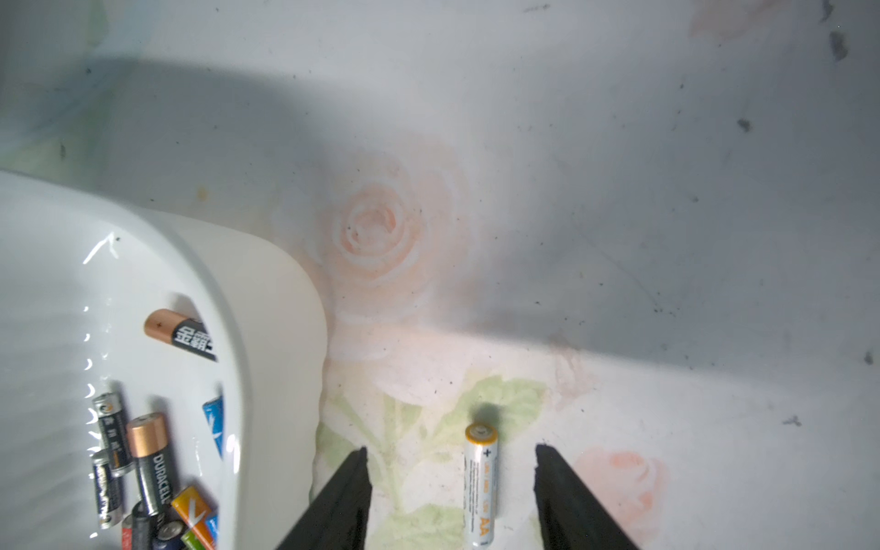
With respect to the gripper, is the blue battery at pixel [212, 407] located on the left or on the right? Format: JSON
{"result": "left"}

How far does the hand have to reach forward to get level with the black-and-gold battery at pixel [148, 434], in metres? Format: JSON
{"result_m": 0.049}

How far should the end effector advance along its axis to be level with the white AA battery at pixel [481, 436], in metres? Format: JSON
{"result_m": 0.029}

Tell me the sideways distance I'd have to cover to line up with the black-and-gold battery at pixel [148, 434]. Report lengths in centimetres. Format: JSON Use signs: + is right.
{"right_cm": -15.7}

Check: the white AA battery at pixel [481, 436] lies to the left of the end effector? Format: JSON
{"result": false}

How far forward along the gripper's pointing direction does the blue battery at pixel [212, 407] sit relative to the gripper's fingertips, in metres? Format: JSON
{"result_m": 0.049}

